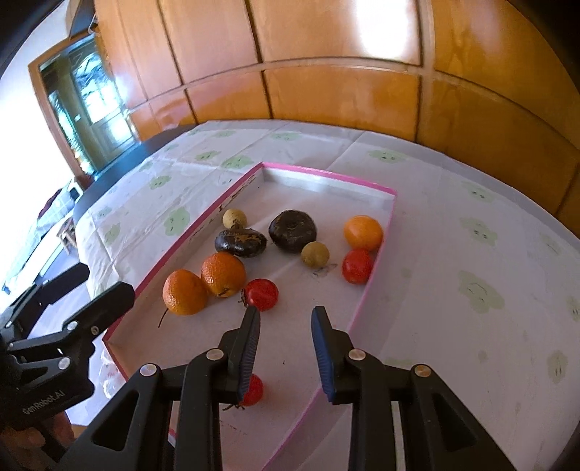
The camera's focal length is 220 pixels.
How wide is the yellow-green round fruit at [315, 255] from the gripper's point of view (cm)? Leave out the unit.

2.5

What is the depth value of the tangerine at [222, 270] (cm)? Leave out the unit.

18.0

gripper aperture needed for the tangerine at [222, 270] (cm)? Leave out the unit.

3.7

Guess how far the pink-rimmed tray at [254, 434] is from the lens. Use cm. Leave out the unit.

12.5

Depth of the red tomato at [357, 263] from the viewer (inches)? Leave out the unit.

7.1

